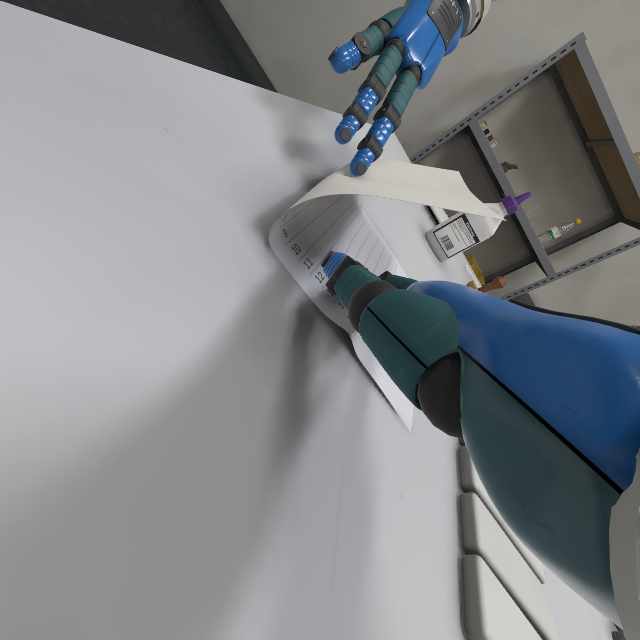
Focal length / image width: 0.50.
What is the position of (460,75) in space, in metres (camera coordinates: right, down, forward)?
(0.829, -1.442, 1.965)

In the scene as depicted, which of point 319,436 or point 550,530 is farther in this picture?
point 319,436

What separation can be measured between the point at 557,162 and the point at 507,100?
0.472 m

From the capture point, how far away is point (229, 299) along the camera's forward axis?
0.149m

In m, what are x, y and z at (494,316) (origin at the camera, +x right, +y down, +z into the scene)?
(0.042, -0.001, 0.081)

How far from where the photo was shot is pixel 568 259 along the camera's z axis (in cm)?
218.6

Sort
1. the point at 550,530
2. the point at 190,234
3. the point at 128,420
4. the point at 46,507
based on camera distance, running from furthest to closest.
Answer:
the point at 190,234 > the point at 128,420 > the point at 46,507 > the point at 550,530

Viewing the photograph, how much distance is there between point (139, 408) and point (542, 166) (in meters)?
2.567

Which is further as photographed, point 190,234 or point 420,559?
point 420,559

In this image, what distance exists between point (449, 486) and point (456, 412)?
206 mm

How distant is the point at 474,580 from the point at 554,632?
12.5 centimetres

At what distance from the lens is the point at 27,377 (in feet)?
0.270

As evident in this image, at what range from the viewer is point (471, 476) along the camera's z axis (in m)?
0.258

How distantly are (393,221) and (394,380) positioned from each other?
0.417m

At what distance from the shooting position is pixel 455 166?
2.170 meters

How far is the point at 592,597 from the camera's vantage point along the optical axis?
0.053 metres

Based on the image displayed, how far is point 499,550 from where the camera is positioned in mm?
232

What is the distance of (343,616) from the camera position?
125 millimetres

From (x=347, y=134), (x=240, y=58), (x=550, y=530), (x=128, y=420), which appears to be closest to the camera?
(x=550, y=530)

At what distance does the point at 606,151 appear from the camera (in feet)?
5.758

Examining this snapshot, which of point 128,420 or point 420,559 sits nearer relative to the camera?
point 128,420

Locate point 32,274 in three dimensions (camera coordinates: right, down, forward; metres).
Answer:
(-0.080, -0.013, 0.093)

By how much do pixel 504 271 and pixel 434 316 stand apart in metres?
2.586
